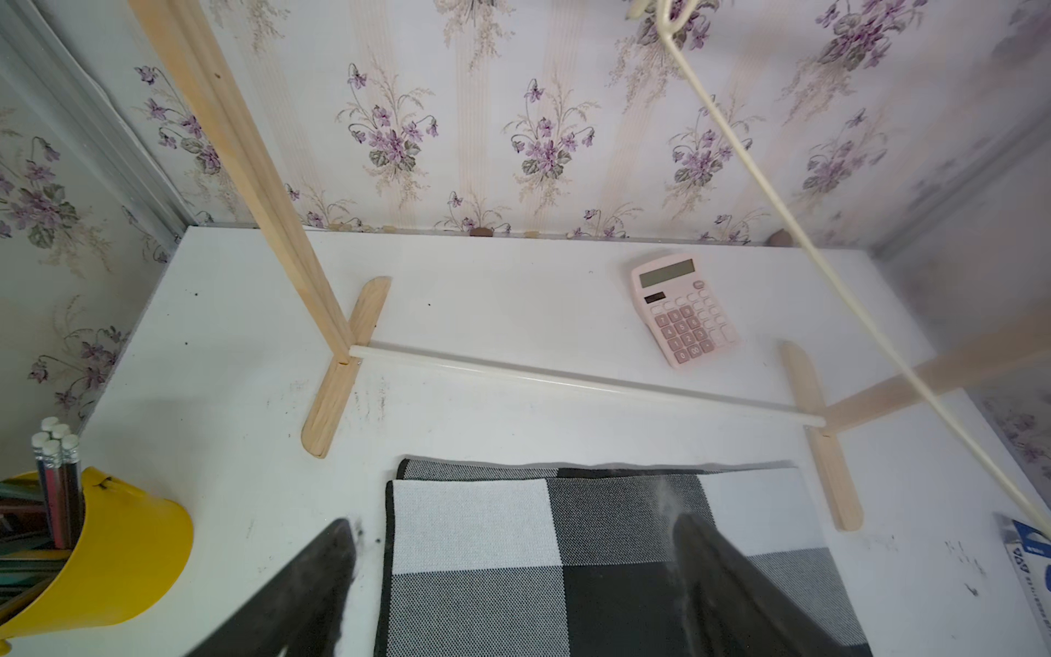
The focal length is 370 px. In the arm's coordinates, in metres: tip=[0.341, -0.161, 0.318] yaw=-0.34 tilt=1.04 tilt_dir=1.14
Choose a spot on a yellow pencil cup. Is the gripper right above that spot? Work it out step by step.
Yellow pencil cup: pixel (114, 557)
Spot straight below the gripper: (472, 564)
Gap right in the image ≈ -0.263 m
Gap up in the image ≈ 0.001 m
Image right, in the arm's axes = (cos(yaw), sin(yaw)) = (cos(-0.34), sin(-0.34)) = (0.943, -0.333)
Image up, in the arm's axes = (-sin(yaw), cos(yaw)) = (0.333, 0.943)
Move = gap right · image right + gap up · image up = -0.263 · (0.943, -0.333) + 0.001 · (0.333, 0.943) = (-0.248, 0.089) m
Goal = tip + move = (0.341, -0.161) + (-0.248, 0.089) = (0.093, -0.072) m
Length of the move = √((-0.248)² + 0.089²) = 0.263 m
Lined up (within 0.02 m)? 0.263 ≥ 0.02, so no
